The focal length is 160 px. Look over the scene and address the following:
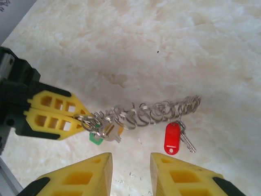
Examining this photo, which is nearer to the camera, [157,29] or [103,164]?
[103,164]

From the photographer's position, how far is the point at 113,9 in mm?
417

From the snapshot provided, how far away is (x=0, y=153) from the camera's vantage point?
0.16 meters

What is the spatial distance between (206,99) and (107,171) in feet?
0.72

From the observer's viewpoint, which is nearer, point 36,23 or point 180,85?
point 180,85

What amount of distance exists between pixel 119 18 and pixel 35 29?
1.014 ft

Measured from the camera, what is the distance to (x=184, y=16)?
0.33 m

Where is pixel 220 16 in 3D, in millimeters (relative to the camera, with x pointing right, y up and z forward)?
(170, 156, 298)

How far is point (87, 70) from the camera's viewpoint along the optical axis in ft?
1.20

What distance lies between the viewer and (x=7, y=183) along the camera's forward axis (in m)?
0.33

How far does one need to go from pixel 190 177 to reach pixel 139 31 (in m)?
0.34

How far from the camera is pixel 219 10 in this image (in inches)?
11.97

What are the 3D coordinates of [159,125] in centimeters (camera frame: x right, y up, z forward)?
(4.7, -4.2, 26.3)

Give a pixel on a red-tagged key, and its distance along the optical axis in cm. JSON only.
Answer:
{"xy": [172, 139], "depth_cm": 23.5}

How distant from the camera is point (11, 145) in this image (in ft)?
1.18

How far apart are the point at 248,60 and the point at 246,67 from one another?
14mm

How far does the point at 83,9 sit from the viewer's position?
46.4 centimetres

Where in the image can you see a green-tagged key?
(95,139)

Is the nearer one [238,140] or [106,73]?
[238,140]
